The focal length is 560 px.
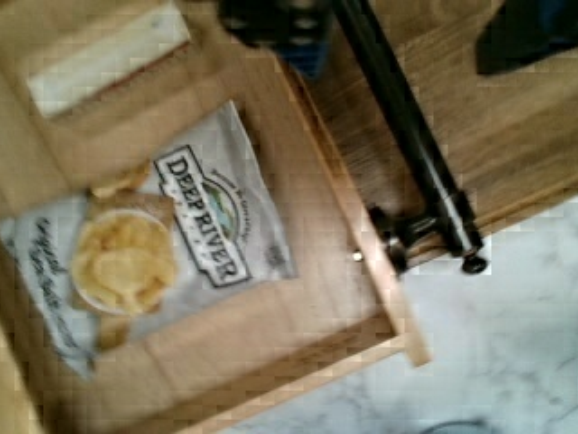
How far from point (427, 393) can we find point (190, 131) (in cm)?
25.9

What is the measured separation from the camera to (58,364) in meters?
0.41

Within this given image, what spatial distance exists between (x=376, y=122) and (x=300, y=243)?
10.5cm

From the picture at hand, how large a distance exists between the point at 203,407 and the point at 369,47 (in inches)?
9.86

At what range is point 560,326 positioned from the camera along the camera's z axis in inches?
16.10

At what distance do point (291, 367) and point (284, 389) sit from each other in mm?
39

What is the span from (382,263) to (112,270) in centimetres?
17.6

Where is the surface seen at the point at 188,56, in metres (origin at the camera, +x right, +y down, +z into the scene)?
(-0.073, -0.116, 0.405)

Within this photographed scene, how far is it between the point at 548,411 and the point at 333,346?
0.579 ft

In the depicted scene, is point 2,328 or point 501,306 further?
point 501,306

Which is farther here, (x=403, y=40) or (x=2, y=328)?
(x=403, y=40)

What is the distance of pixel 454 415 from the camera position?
1.367 ft

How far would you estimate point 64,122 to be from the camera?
41.1 centimetres

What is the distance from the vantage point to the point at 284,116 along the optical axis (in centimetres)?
40.0

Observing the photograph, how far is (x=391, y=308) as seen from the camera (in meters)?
0.31

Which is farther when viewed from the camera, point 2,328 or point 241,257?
point 241,257

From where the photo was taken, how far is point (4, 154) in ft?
1.35

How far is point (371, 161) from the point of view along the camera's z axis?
1.337 feet

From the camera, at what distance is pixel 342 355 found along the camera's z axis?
12.76 inches

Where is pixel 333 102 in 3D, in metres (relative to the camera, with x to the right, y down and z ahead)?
(0.033, -0.085, 0.410)

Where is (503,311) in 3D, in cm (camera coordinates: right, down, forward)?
(15.8, 7.0, 41.3)
